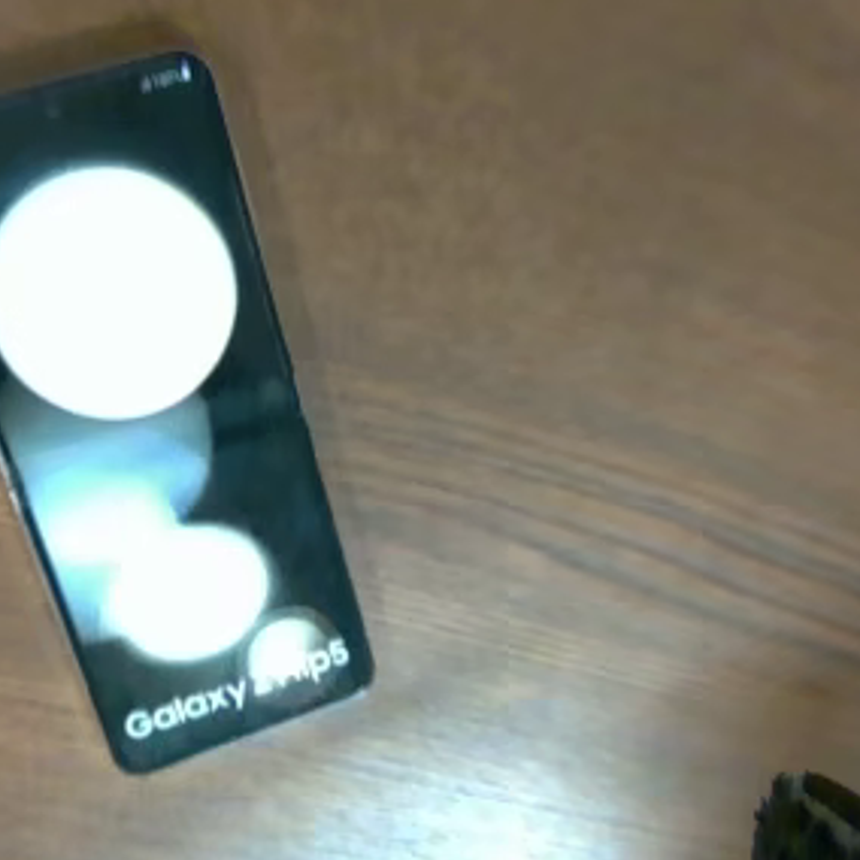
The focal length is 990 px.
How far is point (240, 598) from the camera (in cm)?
24.9
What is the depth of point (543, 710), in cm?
28.3
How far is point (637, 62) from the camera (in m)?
0.251
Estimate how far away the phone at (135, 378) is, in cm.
23.9
